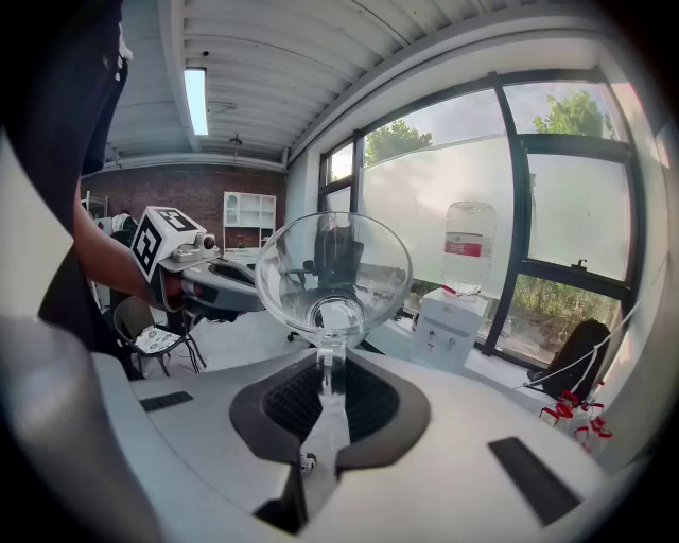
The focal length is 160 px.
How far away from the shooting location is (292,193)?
9.883 ft

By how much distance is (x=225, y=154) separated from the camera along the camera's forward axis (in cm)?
223.7

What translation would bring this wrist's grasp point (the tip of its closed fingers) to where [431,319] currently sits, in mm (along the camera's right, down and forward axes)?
(474, 213, 635)

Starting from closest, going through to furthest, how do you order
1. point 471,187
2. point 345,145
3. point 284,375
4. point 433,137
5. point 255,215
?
point 284,375 → point 471,187 → point 433,137 → point 345,145 → point 255,215

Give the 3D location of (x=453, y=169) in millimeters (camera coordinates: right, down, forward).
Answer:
(961, -847, 1067)

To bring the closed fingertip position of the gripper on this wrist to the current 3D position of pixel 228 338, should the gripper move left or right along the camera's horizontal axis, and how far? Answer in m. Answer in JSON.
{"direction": "left", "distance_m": 1.213}

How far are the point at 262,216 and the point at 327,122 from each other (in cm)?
210.3

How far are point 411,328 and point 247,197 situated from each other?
3.419 meters

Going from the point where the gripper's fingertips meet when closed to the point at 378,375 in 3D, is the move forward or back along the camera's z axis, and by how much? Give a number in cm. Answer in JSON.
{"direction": "back", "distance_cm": 3.4}

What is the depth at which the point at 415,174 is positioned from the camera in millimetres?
1367

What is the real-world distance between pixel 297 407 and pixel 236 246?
3.487 metres

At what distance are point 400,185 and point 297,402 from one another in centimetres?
185.2

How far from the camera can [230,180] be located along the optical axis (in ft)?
8.237

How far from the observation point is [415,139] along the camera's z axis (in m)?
1.285

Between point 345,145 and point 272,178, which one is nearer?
point 345,145

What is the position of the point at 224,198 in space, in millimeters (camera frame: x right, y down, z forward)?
(-2185, -1306, 2476)

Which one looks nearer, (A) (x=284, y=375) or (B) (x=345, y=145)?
(A) (x=284, y=375)

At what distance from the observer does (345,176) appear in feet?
6.924

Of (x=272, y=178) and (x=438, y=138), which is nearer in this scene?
(x=438, y=138)

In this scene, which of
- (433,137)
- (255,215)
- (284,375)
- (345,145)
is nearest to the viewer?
(284,375)

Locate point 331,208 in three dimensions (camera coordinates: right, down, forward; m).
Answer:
(-0.155, -1.006, 2.583)

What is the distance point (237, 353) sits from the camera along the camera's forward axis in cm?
127.1

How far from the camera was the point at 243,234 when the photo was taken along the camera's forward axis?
2875 mm

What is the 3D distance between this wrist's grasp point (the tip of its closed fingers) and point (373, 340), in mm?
1550

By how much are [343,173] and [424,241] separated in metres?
1.691

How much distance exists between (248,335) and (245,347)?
208 millimetres

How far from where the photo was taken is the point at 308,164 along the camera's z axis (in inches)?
97.48
